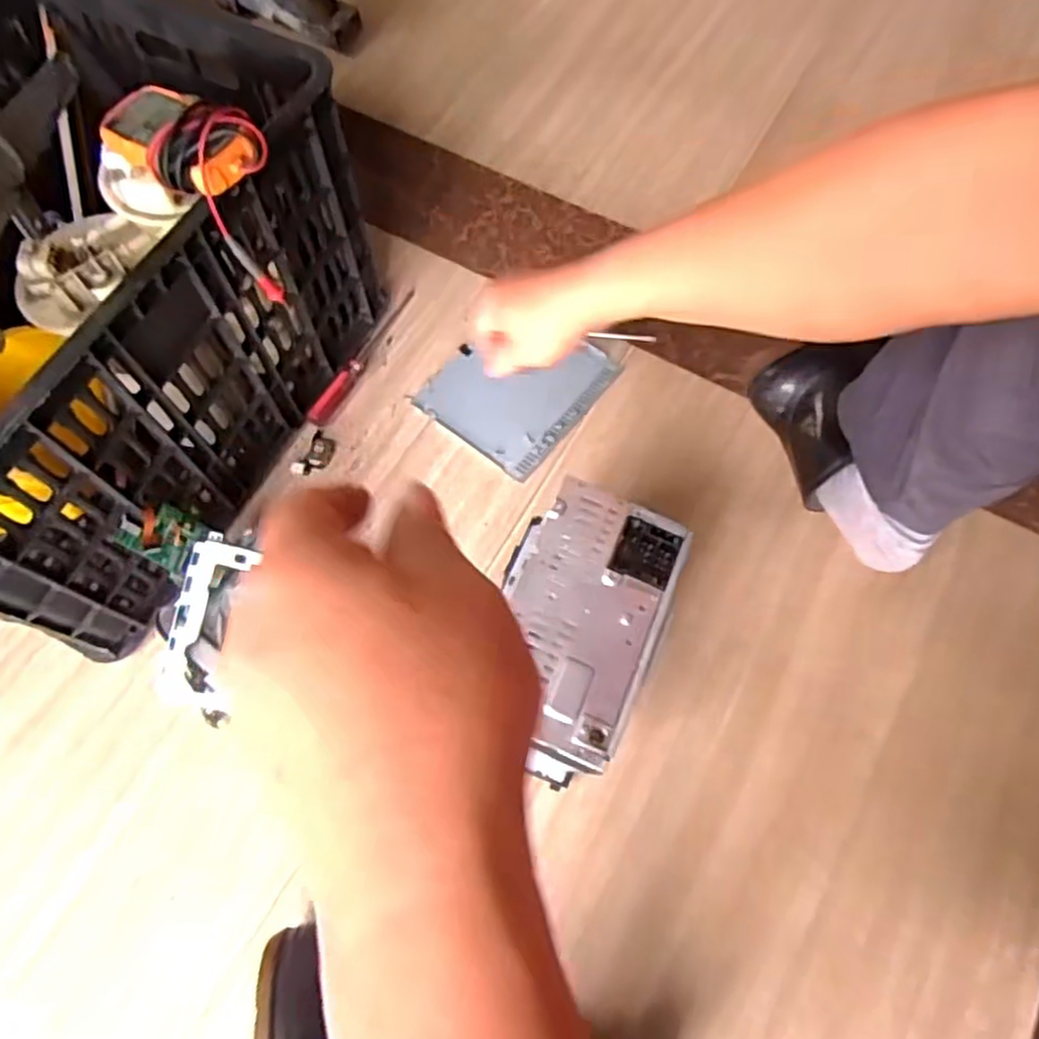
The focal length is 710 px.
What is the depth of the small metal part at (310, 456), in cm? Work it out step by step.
Opposite edges: (325, 433), (294, 475)
Actual size ≈ 5.4 cm
Size in pixels = √((325 − 294)² + (475 − 433)²) = 52 px
Depth = focal length × actual size / size in pixels = 710 × 5.4 / 52 = 73.7 cm
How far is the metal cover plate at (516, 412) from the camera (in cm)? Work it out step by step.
Opposite edges: (592, 344), (493, 463)
Actual size ≈ 16.8 cm
Size in pixels = √((592 − 493)² + (463 − 344)²) = 155 px
Depth = focal length × actual size / size in pixels = 710 × 16.8 / 155 = 77.0 cm
